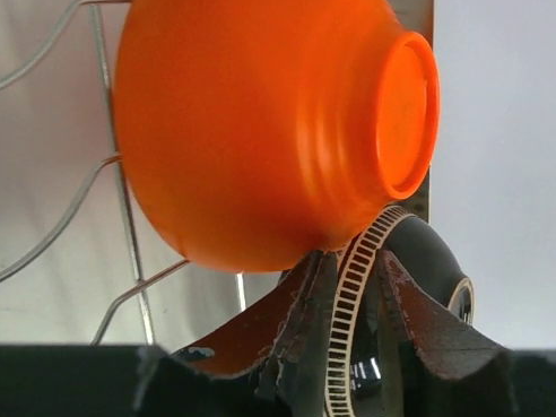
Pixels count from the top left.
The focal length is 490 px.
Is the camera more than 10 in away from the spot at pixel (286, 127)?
No
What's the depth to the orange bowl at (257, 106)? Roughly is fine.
The camera is 5 in from the orange bowl at (257, 106).
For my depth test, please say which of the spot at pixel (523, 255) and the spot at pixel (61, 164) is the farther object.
The more distant is the spot at pixel (523, 255).
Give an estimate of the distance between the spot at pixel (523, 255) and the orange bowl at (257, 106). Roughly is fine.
My estimate is 13 in.
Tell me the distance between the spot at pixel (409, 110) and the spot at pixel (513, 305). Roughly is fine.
Roughly 14 in in a straight line.
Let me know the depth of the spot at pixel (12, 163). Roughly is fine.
Approximately 7 in.
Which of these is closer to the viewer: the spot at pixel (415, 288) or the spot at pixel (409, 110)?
The nearer one is the spot at pixel (415, 288).
